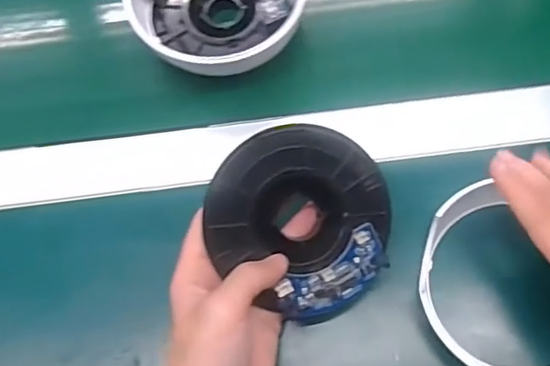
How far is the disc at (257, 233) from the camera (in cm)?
32.0
